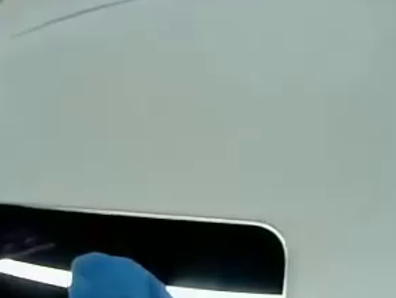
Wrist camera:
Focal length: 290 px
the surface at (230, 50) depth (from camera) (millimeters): 264
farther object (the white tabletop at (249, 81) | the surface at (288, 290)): white tabletop at (249, 81)
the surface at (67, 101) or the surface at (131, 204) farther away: surface at (67, 101)
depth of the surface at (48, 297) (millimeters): 133
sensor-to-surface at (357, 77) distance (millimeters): 224
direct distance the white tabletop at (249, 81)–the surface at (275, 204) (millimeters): 111
